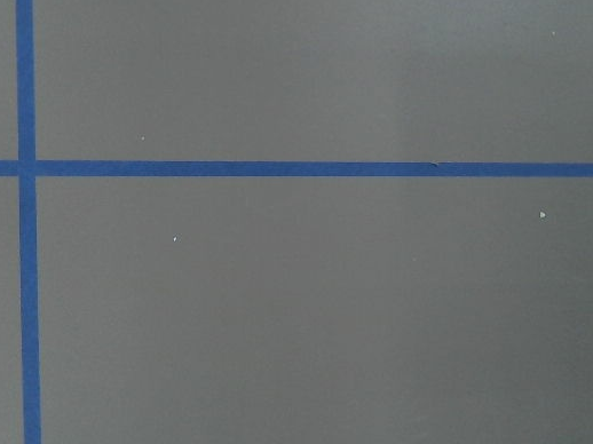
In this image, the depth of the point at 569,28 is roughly 0.400 m.
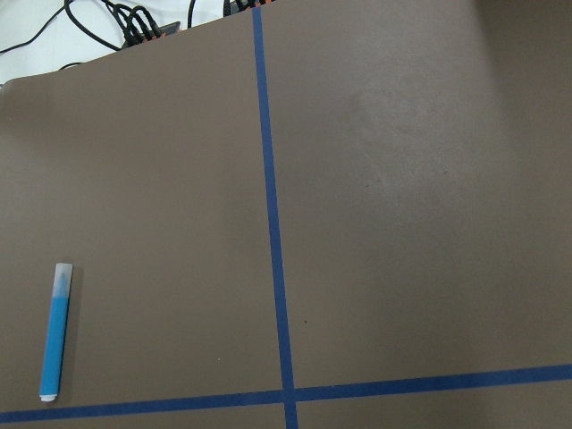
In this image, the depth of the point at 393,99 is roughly 0.385 m.
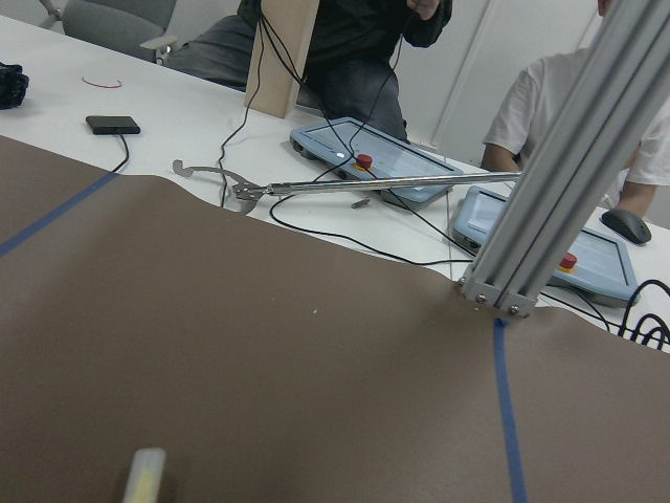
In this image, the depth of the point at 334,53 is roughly 1.280 m.
